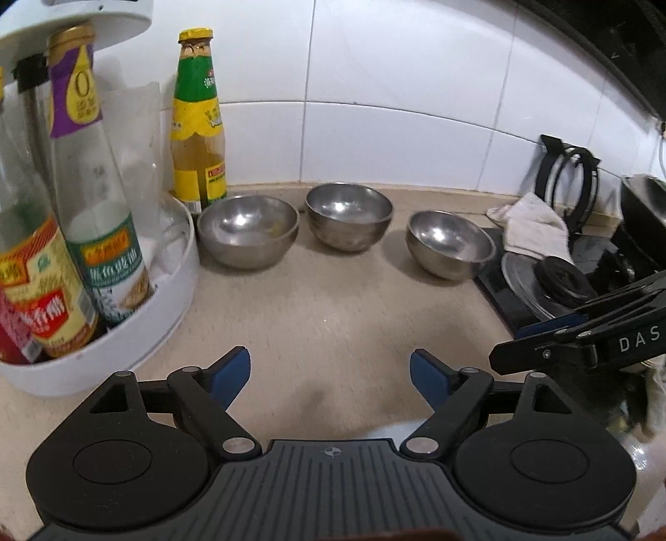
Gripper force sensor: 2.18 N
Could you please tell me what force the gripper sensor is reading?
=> The gripper force sensor is reading 2.18 N.
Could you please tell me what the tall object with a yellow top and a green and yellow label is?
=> It is a glass bottle with liquid inside.
From this vantage point, how far off is the point near column 391, row 429? Use a full sentence.
=> The depth of the point near column 391, row 429 is 8.8 inches.
what is the distance from camera to point column 407, row 51 minus the distance to the white two-tier turntable near column 167, row 300
Use a full sentence.
=> The front-to-back separation from the white two-tier turntable near column 167, row 300 back to point column 407, row 51 is 4.0 inches.
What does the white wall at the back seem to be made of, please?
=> Glossy ceramic tiles
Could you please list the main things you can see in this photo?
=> I can see three metal bowls, several bottles in and beside a white rack, a white cloth, a stove and a black gripper.
